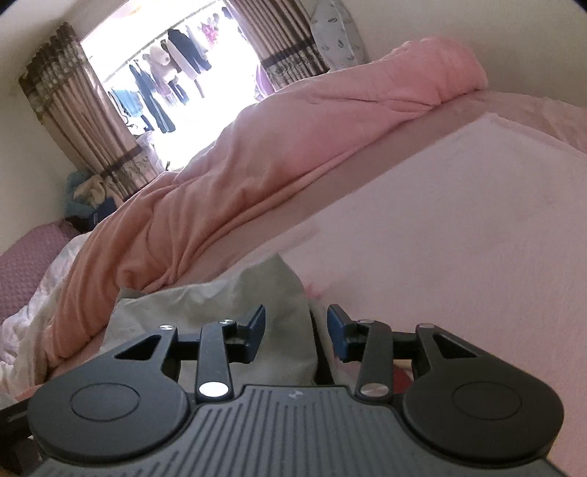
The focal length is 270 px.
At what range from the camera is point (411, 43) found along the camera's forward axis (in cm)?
40.0

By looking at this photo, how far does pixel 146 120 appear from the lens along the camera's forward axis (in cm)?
234.7

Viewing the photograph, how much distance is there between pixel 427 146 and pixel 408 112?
151 millimetres

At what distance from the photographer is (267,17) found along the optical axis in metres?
1.47

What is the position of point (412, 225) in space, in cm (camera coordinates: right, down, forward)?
(10.7, -1.7, 23.0)

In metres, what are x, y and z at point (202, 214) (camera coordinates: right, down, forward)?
(-0.169, -0.054, 0.479)

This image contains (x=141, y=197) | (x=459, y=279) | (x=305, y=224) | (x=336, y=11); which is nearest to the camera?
(x=459, y=279)

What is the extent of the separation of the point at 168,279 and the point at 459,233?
0.48m

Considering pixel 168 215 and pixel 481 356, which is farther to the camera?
pixel 168 215

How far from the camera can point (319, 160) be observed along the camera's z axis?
447 mm

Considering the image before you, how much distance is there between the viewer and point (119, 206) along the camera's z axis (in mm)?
1776

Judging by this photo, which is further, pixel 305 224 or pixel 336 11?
pixel 336 11

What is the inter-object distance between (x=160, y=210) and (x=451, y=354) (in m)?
0.56

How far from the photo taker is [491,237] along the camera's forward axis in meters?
0.17

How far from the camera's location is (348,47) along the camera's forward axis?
146.4cm

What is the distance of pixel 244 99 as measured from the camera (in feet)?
7.67

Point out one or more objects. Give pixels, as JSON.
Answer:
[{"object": "bright window", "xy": [176, 73]}]

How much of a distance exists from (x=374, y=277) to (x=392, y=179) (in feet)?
0.47
